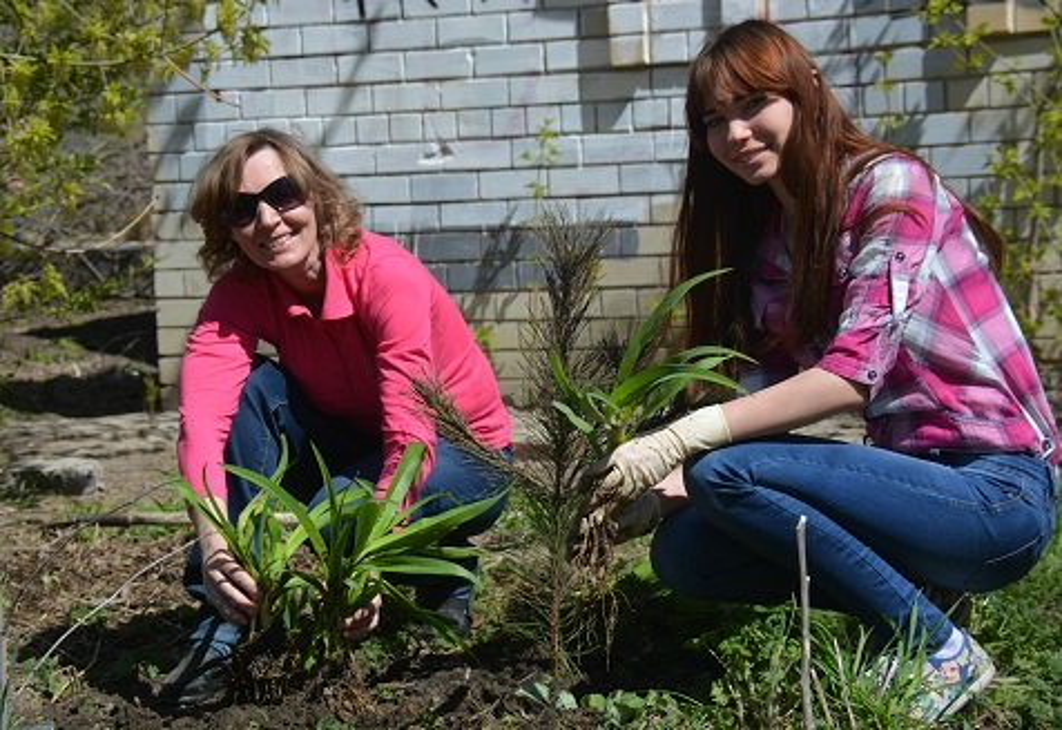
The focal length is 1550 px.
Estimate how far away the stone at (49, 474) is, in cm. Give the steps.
Endpoints: (9, 476), (101, 476)
Actual size: about 36.6 cm
Apparent size = 101 - 9 = 92 px
Depth = focal length * actual size / apparent size = 1550 * 36.6 / 92 = 616.6 cm
